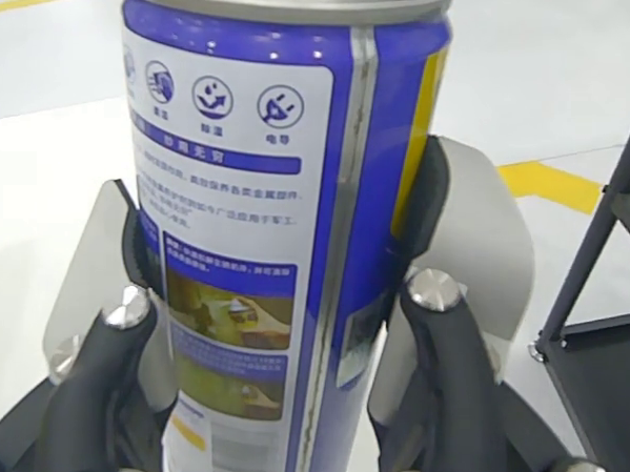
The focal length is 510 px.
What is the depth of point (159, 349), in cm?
8.8
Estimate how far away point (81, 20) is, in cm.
196.8
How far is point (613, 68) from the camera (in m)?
1.296
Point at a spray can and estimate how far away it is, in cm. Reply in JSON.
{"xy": [285, 29], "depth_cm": 7.5}
